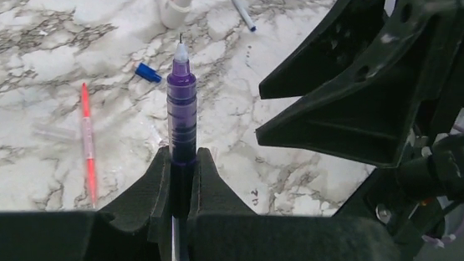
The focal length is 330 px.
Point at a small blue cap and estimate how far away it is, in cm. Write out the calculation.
Position in the image: (149, 73)
Edges: (137, 67), (161, 81)
Span in pixels = √((161 - 137)² + (81 - 67)²) = 28 px
True span ≈ 3.5 cm
Depth = focal length · true span / span in pixels = 330 · 3.5 / 28 = 41.2 cm
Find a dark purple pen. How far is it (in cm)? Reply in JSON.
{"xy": [181, 104], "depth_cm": 10.4}
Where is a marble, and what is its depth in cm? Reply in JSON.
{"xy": [124, 13], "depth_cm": 45.3}
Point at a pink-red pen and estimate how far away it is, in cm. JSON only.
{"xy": [88, 147], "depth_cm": 35.8}
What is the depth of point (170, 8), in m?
0.434
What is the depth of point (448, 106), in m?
0.160
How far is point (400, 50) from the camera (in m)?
0.136
